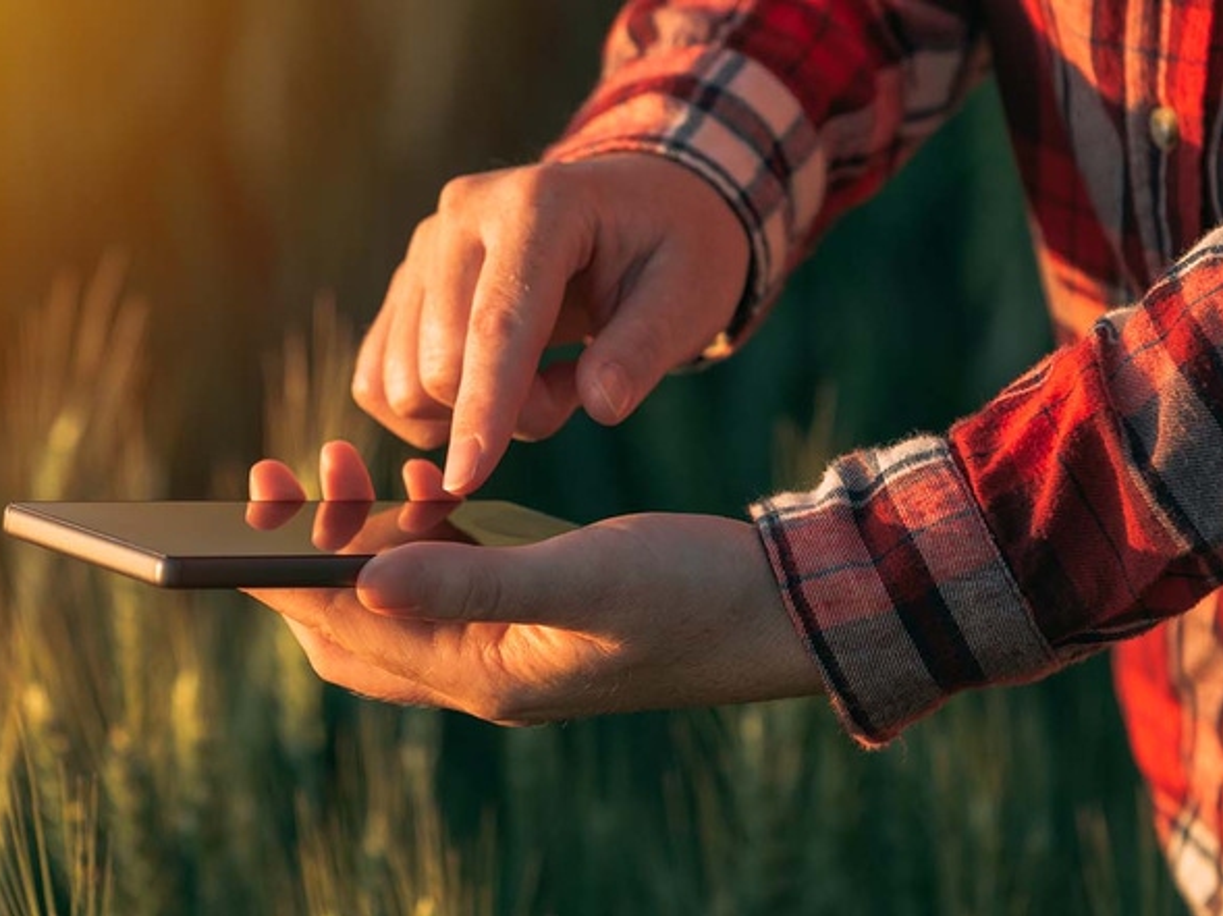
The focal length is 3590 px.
In camera coordinates, the smartphone at (262, 534) has a depth of 97.9 centimetres.
A straight line from the spot at (1172, 493) to the smartphone at (262, 534) would be 24.5 centimetres long.
As the crow flies, the spot at (470, 568) to the spot at (1149, 98) is 30.9 centimetres.
The camera depth at the spot at (1172, 493) is 90.7 centimetres.
